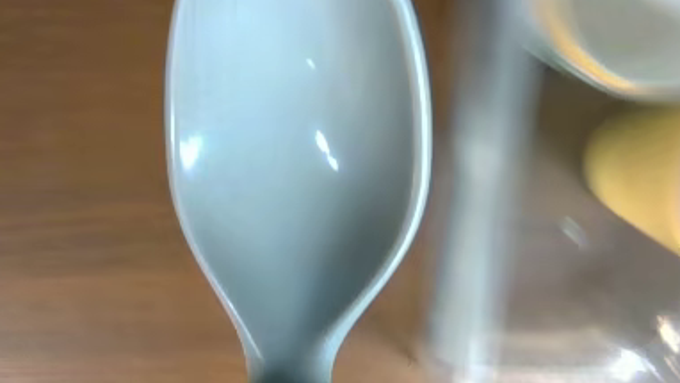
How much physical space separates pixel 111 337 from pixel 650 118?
29.0 centimetres

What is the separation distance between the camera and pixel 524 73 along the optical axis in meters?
0.31

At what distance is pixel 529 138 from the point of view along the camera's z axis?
0.31 meters

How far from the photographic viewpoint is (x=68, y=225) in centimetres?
28.5

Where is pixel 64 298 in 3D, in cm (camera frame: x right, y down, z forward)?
(-14.4, 5.6, 28.9)

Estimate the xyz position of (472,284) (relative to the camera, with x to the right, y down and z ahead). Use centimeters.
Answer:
(7.2, 5.1, 32.0)

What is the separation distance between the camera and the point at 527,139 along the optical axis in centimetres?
31.3

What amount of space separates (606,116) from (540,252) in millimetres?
79

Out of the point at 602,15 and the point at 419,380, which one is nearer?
the point at 602,15

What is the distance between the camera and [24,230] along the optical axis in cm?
28.1

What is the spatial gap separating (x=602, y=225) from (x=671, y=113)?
0.08 m

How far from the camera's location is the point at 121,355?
297 mm

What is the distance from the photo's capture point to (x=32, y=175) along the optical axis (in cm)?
27.9

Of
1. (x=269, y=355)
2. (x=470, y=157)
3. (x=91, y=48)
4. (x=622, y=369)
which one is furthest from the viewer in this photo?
(x=622, y=369)

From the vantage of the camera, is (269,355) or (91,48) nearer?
(269,355)

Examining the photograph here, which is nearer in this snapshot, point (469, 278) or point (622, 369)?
point (469, 278)

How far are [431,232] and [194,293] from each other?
0.13m

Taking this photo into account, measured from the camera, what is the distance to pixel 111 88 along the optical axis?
0.28m

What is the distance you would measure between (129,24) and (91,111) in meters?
0.05

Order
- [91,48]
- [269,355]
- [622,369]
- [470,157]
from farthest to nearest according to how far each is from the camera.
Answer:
[622,369], [470,157], [91,48], [269,355]

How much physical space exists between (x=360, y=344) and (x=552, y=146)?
0.15 meters

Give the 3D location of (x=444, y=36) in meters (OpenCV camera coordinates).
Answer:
(0.052, -0.077, 0.300)

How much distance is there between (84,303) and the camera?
0.29m
